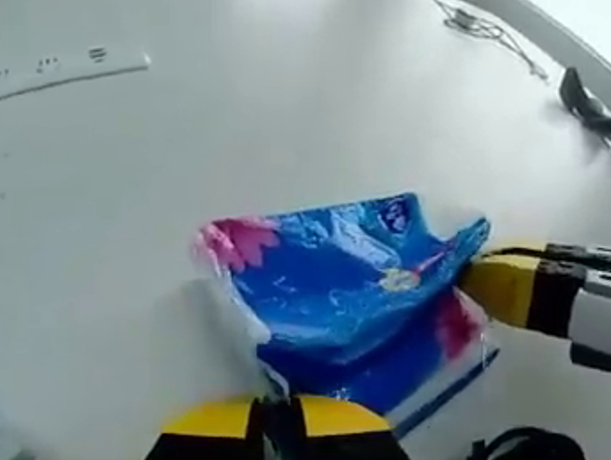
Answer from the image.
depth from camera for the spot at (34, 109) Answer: Somewhere near 19.1 centimetres.
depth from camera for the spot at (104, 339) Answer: Somewhere near 12.7 centimetres.
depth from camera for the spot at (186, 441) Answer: Somewhere near 8.1 centimetres.
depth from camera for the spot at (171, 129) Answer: Somewhere near 21.3 centimetres.
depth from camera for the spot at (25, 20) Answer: Somewhere near 26.9 centimetres.
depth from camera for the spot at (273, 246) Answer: Somewhere near 13.8 centimetres.
